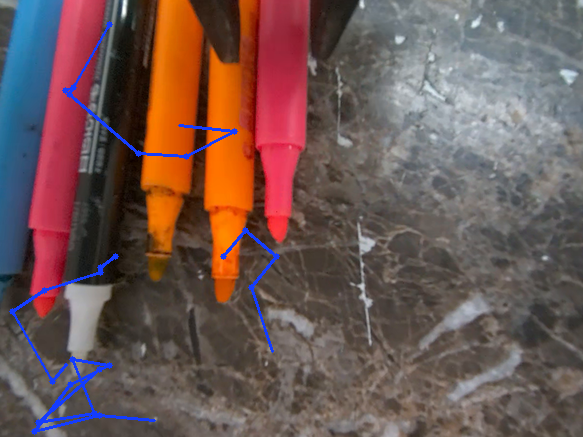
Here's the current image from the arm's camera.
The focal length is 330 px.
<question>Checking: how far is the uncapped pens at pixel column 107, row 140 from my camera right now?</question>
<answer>10.0 centimetres</answer>
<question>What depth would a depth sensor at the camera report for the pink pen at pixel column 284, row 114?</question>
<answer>9.5 centimetres</answer>
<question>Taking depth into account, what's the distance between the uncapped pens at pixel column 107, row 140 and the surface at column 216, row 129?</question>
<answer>3.4 centimetres</answer>
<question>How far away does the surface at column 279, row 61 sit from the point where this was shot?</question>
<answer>9.6 centimetres</answer>
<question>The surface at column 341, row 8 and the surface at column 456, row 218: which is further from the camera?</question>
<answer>the surface at column 456, row 218</answer>
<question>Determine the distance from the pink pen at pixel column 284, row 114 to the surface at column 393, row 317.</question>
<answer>6.5 centimetres</answer>
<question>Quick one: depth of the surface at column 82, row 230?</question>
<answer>9.7 centimetres</answer>
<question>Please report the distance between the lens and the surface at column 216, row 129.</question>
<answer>9.9 centimetres</answer>
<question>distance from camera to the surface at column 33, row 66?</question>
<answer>10.6 centimetres</answer>
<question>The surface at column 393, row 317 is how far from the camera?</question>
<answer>10.1 centimetres</answer>
